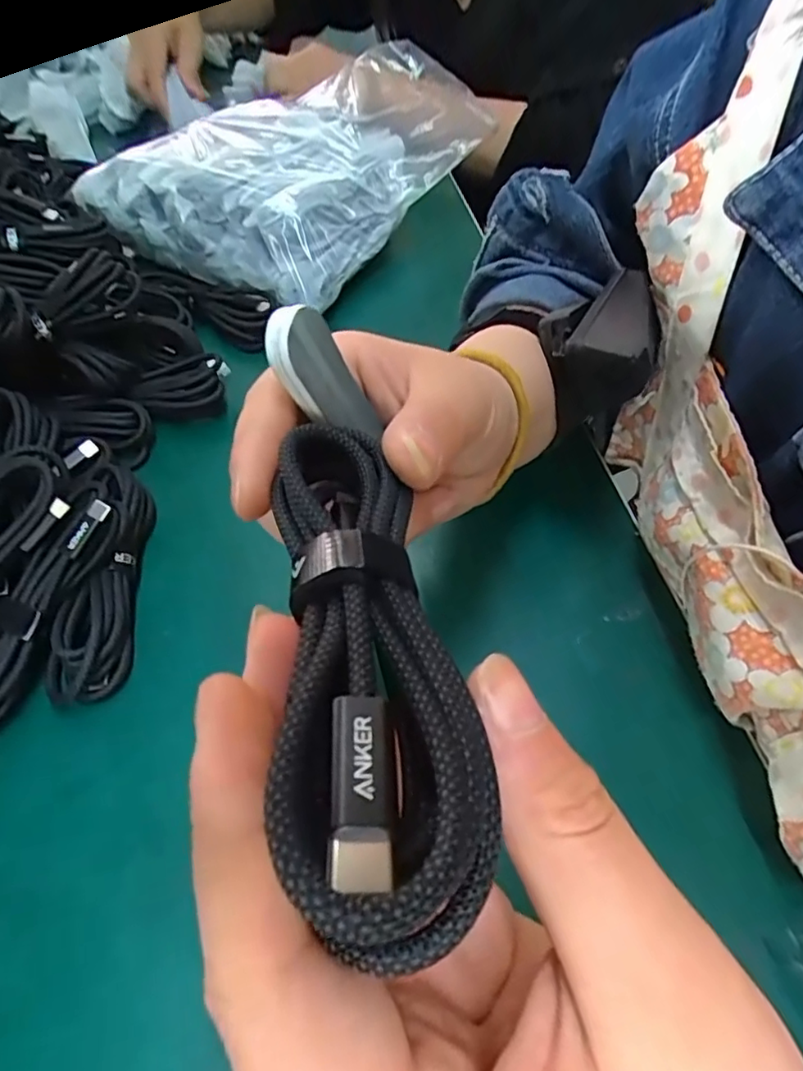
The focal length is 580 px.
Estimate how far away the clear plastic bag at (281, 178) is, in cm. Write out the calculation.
Opposite edges: (143, 254), (475, 97)
Real span ≈ 29.9 cm
Span in the image = √((475 - 143)² + (254 - 97)²) = 367 px
Distance from the camera = focal length · real span / span in the image = 580 · 29.9 / 367 = 47.3 cm
